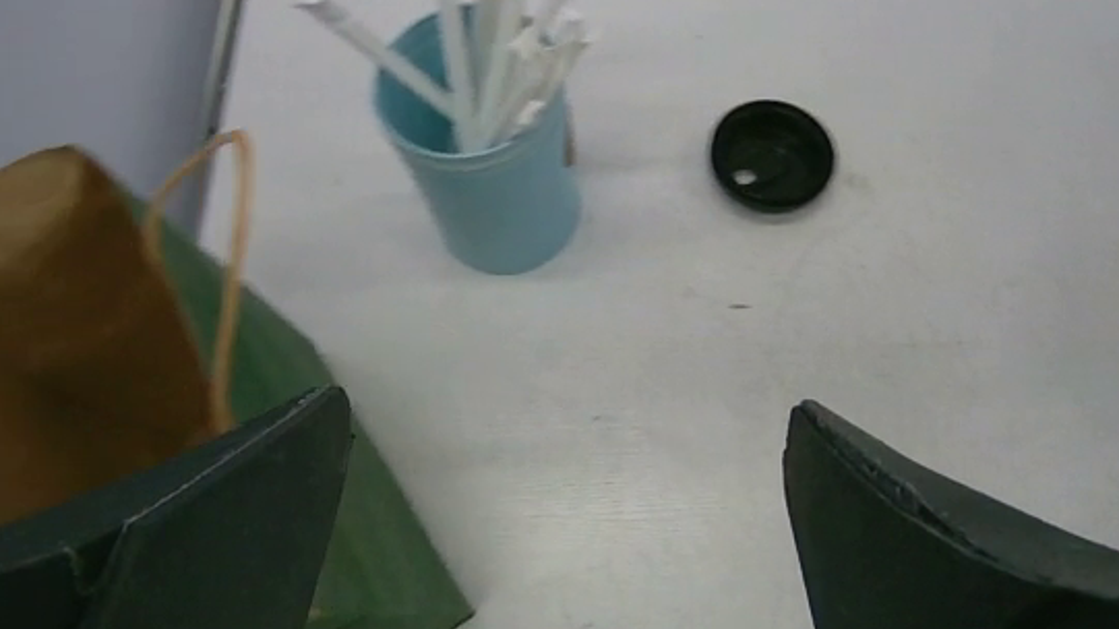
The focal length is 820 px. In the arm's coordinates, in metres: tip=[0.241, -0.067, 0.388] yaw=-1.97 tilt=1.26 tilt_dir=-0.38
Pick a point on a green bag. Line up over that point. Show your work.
Green bag: at (358, 578)
Spot straight below the gripper: (617, 570)
Error right in the picture ≈ -0.098 m
Error up in the picture ≈ -0.019 m
Picture right, in the arm's axes = (cos(yaw), sin(yaw)) = (cos(-1.97), sin(-1.97)) = (-0.389, -0.921)
Picture up, in the arm's axes = (-sin(yaw), cos(yaw)) = (0.921, -0.389)
Move = error right · picture right + error up · picture up = -0.098 · (-0.389, -0.921) + (-0.019) · (0.921, -0.389) = (0.021, 0.098) m
Target = tip + move = (0.241, -0.067) + (0.021, 0.098) = (0.262, 0.031) m
Distance to move = √(0.021² + 0.098²) = 0.100 m
Lined up to begin with (within 0.02 m)? 0.100 ≥ 0.02, so no
